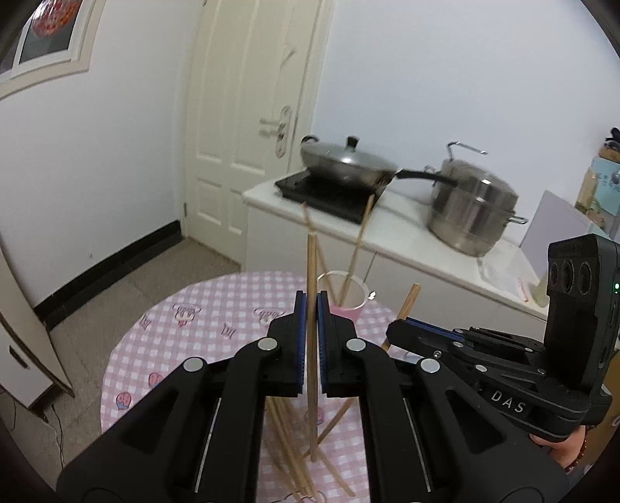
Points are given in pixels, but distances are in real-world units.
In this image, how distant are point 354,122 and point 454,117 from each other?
1.376 feet

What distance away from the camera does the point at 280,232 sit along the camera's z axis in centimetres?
66.0

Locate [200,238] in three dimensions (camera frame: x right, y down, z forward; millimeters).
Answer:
(-838, -1, 1665)

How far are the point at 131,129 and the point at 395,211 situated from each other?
1.49 m

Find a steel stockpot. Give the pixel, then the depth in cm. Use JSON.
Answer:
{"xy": [471, 205], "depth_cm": 54.9}

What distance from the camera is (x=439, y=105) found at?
730 mm

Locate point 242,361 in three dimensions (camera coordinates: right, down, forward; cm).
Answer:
(-2.3, 4.1, 6.9)

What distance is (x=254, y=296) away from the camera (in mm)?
439

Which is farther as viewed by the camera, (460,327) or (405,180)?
(405,180)

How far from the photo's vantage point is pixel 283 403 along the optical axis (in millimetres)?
272

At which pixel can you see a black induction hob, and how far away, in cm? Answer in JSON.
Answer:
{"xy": [322, 192], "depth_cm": 68.2}

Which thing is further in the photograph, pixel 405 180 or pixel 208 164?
pixel 208 164

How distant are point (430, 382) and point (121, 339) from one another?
1.425ft

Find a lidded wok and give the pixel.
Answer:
[345, 161]

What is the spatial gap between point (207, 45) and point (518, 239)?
1.95 meters

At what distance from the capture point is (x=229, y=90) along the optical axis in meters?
1.07

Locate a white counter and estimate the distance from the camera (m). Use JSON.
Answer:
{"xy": [391, 228], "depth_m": 0.655}

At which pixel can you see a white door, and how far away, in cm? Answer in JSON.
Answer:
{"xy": [240, 116], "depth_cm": 110.9}

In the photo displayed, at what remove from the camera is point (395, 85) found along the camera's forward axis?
76.5 cm

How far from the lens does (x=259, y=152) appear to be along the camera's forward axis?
1.16 metres

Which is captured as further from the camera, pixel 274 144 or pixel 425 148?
pixel 274 144

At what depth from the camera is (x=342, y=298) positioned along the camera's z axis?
0.37 meters
